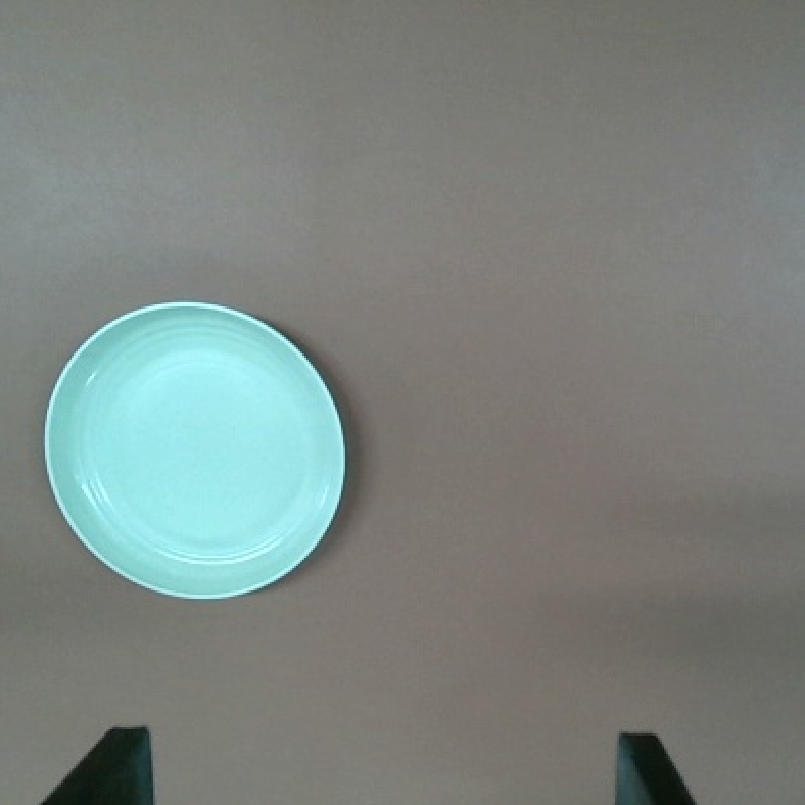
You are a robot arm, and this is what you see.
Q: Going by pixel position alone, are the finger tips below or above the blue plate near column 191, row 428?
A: below
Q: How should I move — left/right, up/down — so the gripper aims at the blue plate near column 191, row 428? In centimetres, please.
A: left by 15.8 centimeters, then up by 4.0 centimeters
